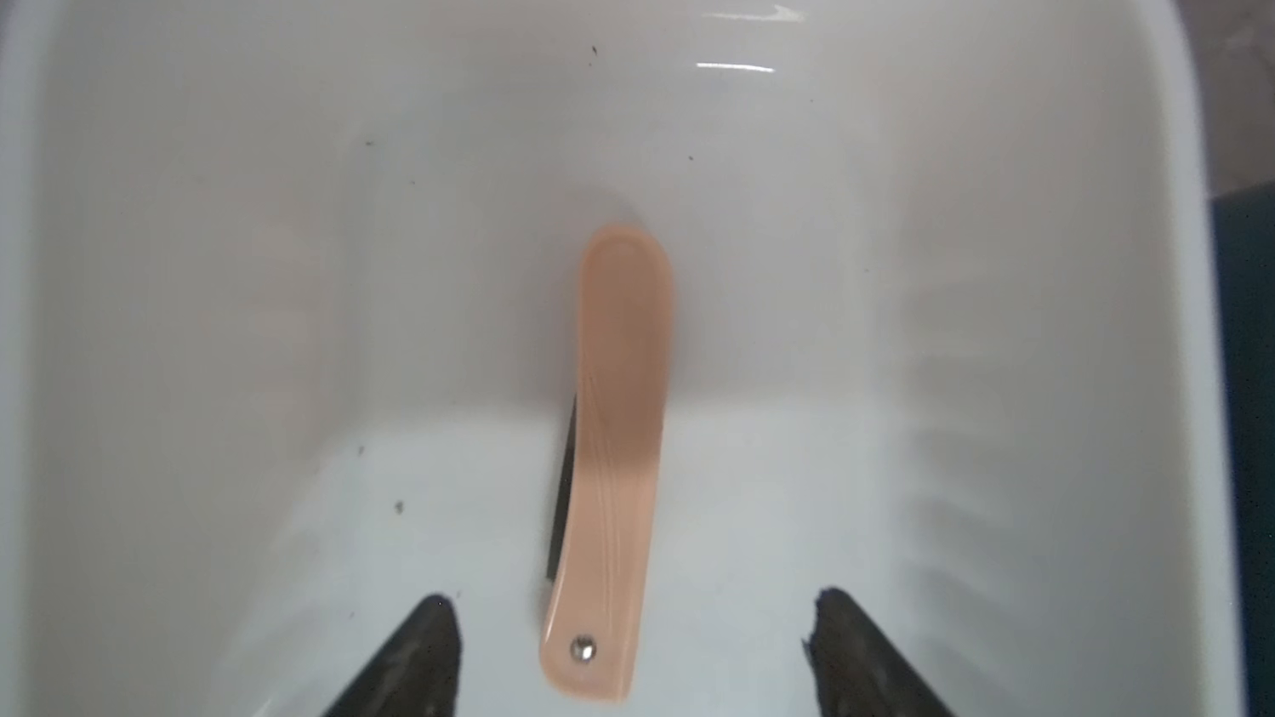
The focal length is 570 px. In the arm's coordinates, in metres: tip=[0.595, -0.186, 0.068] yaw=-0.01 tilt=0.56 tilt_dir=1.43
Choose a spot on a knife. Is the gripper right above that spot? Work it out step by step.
Knife: pixel (612, 454)
Going straight down, the gripper lands at: (625, 556)
Error right in the image ≈ -0.003 m
Error up in the image ≈ 0.020 m
Image right, in the arm's axes = (cos(yaw), sin(yaw)) = (cos(-0.01), sin(-0.01)) = (1.000, -0.010)
Image up, in the arm's axes = (-sin(yaw), cos(yaw)) = (0.010, 1.000)
Move = error right × image right + error up × image up = -0.003 × (1.000, -0.010) + 0.020 × (0.010, 1.000) = (-0.003, 0.020) m
New position = tip + move = (0.595, -0.186) + (-0.003, 0.020) = (0.592, -0.166) m
Length of the move = √((-0.003)² + 0.020²) = 0.02022 m
Lined up (within 0.02 m)? 0.02022 ≥ 0.02, so no
